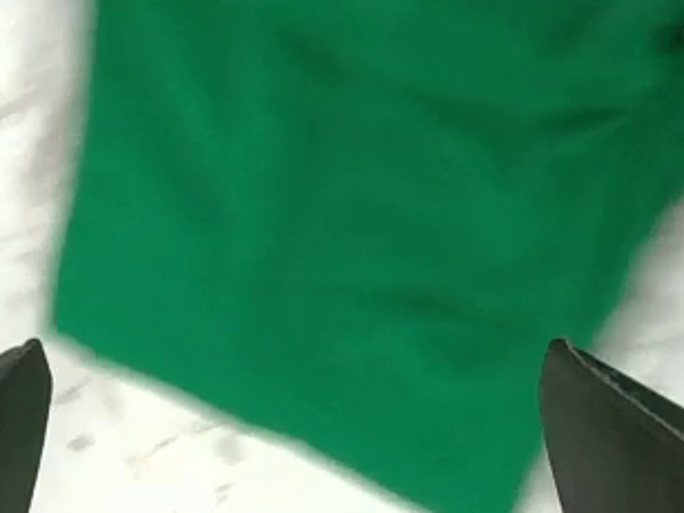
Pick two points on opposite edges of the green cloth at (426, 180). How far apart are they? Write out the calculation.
Physical size ≈ 19.1 cm
Opposite edges: (96, 22), (627, 276)
Size in pixels = sqrt((627 - 96)^2 + (276 - 22)^2) = 589 px
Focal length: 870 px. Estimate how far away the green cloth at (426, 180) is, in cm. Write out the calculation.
Depth = focal length * physical size / size in pixels = 870 * 19.1 / 589 = 28.2 cm
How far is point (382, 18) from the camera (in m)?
0.261
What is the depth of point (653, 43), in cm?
22.5
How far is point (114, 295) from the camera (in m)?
0.321
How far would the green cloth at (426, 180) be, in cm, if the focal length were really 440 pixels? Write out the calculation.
Depth = focal length * physical size / size in pixels = 440 * 19.1 / 589 = 14.3 cm
